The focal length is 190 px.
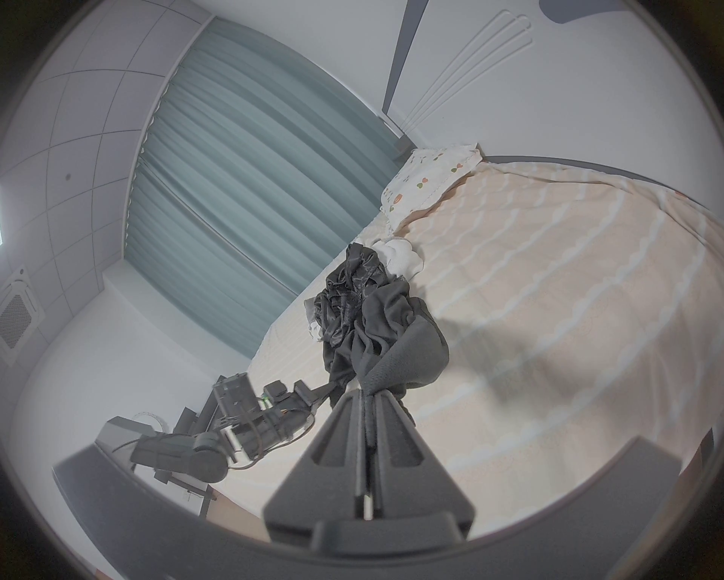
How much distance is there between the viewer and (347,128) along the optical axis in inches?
48.10

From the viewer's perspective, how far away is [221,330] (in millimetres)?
2438

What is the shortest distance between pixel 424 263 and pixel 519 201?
0.26 m

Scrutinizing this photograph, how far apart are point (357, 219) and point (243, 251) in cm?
118.7

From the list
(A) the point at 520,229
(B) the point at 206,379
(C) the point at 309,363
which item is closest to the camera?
(A) the point at 520,229

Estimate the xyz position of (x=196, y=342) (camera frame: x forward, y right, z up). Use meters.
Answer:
(2.252, -2.377, -0.749)

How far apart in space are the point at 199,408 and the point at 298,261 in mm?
2414

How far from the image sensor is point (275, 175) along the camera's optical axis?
4.585 feet

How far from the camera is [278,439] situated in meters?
0.22

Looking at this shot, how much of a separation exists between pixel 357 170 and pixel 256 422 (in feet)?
5.36

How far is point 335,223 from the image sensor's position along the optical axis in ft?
5.36

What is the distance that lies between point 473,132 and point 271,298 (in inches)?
86.52

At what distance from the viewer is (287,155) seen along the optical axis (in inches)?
51.74

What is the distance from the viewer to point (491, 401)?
0.18m

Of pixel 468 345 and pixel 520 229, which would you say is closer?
pixel 468 345

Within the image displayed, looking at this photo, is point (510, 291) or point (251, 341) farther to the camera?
point (251, 341)

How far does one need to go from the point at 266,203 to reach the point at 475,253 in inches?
67.85

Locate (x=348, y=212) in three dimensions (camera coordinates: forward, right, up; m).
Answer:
(1.578, -0.106, 0.657)

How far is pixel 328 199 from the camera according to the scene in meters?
1.52

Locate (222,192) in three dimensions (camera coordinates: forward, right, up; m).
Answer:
(1.443, -1.276, 0.893)

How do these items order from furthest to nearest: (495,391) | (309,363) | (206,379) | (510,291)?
(206,379) > (309,363) > (510,291) > (495,391)

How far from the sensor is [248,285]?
1.99 metres

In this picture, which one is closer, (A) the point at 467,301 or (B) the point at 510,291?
(B) the point at 510,291
